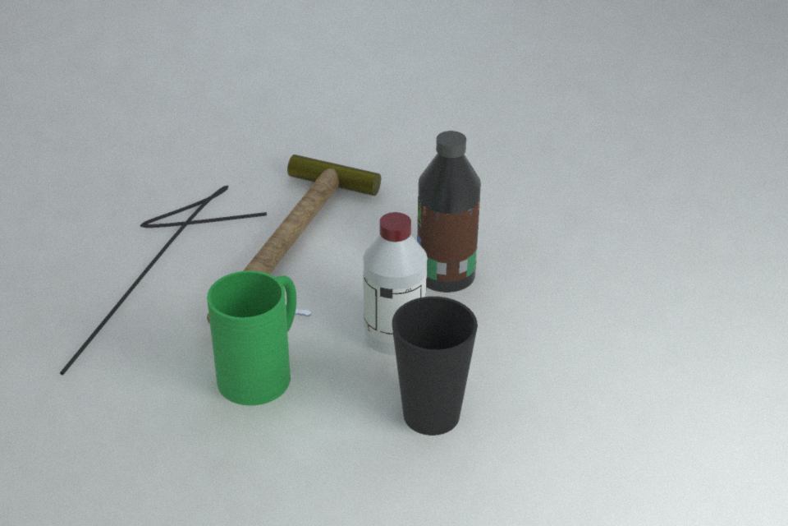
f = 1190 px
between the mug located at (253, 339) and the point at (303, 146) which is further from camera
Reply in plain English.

The point at (303, 146) is further away.

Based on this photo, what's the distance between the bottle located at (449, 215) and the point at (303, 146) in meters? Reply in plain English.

Looks like 0.3 m.

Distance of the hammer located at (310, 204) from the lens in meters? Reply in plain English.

1.4 m from the camera.

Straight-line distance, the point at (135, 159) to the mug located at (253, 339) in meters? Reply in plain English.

About 0.5 m.

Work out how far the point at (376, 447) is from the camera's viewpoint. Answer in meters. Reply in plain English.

Looks like 1.1 m.

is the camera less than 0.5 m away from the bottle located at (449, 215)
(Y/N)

N.

